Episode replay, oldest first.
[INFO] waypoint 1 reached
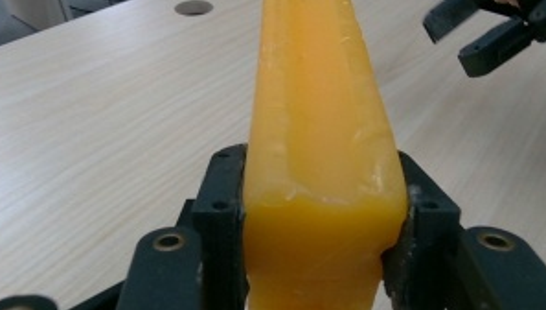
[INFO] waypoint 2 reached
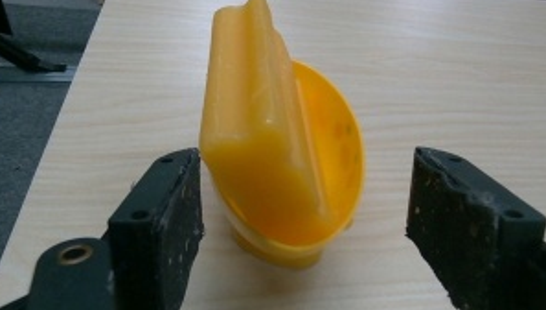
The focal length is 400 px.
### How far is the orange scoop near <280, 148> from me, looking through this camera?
Estimated at 0.130 metres.

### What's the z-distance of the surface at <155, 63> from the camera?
Depth: 0.314 metres.

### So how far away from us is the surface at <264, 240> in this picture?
The camera is 0.159 metres from the surface at <264, 240>.

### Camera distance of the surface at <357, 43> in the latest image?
0.373 metres.

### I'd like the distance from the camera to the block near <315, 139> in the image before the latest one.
Maybe 0.088 metres.

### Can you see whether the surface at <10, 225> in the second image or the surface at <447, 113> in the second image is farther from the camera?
I think the surface at <10, 225> in the second image.

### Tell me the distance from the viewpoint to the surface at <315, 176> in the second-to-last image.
About 0.080 metres.

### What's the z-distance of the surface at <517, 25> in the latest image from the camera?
0.450 metres or so.

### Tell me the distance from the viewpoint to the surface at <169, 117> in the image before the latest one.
0.348 metres or so.

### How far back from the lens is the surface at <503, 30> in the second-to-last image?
0.245 metres or so.

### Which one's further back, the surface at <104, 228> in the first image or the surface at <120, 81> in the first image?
The surface at <120, 81> in the first image is further.

